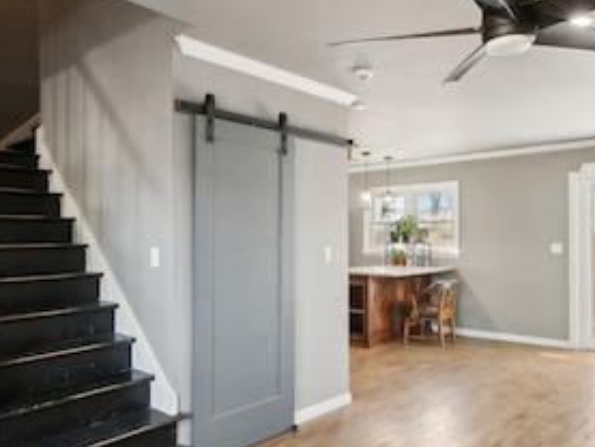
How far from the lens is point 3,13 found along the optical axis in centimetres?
463

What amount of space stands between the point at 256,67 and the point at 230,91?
28 cm

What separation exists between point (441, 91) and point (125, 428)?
3329mm

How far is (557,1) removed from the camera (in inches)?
75.9

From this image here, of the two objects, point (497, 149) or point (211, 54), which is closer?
point (211, 54)

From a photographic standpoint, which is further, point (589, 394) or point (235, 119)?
point (589, 394)

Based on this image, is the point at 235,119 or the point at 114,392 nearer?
the point at 114,392

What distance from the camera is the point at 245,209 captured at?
3512 mm

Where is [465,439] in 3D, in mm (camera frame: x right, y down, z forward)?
(1148, 1474, 3464)

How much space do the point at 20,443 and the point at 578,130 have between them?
18.9 feet

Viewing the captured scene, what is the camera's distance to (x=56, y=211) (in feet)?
13.1

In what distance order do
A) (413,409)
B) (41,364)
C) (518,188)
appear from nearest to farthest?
(41,364)
(413,409)
(518,188)

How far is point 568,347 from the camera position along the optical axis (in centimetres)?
626

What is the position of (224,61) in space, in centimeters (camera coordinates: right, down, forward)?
(-46, -104, 345)

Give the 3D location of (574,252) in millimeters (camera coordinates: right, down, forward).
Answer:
(3393, 364, 6244)

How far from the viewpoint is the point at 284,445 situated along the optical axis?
3435 millimetres

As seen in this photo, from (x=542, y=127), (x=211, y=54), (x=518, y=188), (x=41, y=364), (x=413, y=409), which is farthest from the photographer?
(x=518, y=188)

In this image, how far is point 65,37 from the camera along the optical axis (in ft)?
13.4

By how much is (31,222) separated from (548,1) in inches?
132

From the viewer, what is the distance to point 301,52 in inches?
134

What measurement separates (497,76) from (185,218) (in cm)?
248

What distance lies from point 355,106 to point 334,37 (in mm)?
1598

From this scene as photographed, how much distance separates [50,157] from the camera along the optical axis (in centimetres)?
425
